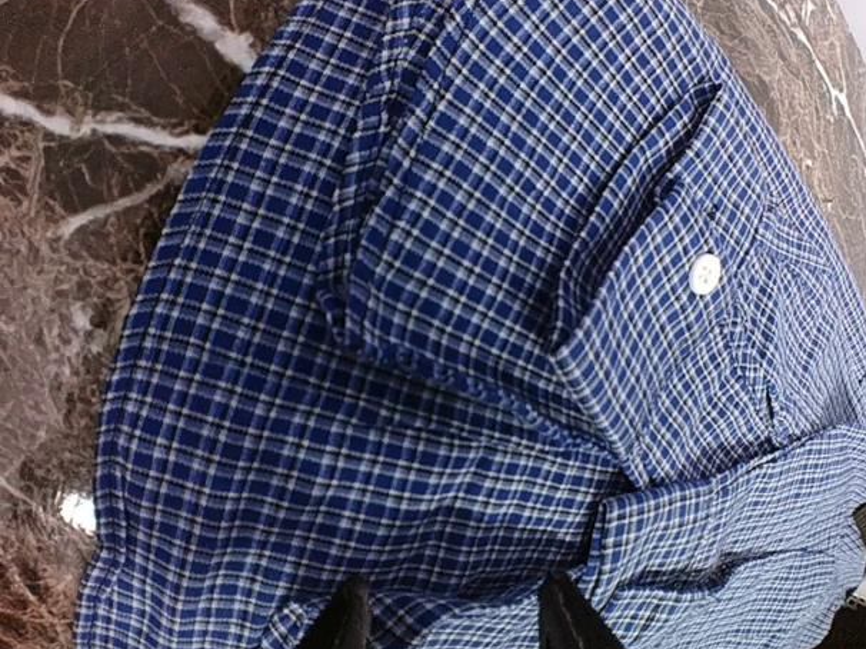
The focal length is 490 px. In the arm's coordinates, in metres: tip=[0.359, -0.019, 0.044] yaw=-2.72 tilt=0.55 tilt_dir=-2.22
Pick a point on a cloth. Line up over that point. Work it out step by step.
Cloth: pixel (426, 365)
Spot straight below the gripper: (411, 543)
Offset right in the image ≈ 0.002 m
Offset up in the image ≈ 0.046 m
Image right, in the arm's axes = (cos(yaw), sin(yaw)) = (cos(-2.72), sin(-2.72)) = (-0.912, -0.409)
Image up, in the arm's axes = (-sin(yaw), cos(yaw)) = (0.409, -0.912)
Move = offset right * image right + offset up * image up = 0.002 * (-0.912, -0.409) + 0.046 * (0.409, -0.912) = (0.017, -0.043) m
Target = tip + move = (0.359, -0.019) + (0.017, -0.043) = (0.376, -0.062) m
Distance to move = sqrt(0.017^2 + (-0.043)^2) = 0.046 m
Lined up to begin with (within 0.02 m)? 0.046 >= 0.02, so no
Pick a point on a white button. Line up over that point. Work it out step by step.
White button: pixel (706, 268)
Spot straight below the gripper: (411, 543)
Offset right in the image ≈ 0.090 m
Offset up in the image ≈ 0.065 m
Image right, in the arm's axes = (cos(yaw), sin(yaw)) = (cos(-2.72), sin(-2.72)) = (-0.912, -0.409)
Image up, in the arm's axes = (-sin(yaw), cos(yaw)) = (0.409, -0.912)
Move = offset right * image right + offset up * image up = 0.090 * (-0.912, -0.409) + 0.065 * (0.409, -0.912) = (-0.055, -0.096) m
Target = tip + move = (0.359, -0.019) + (-0.055, -0.096) = (0.304, -0.115) m
Distance to move = sqrt((-0.055)^2 + (-0.096)^2) = 0.111 m
Lined up to begin with (within 0.02 m)? 0.111 >= 0.02, so no
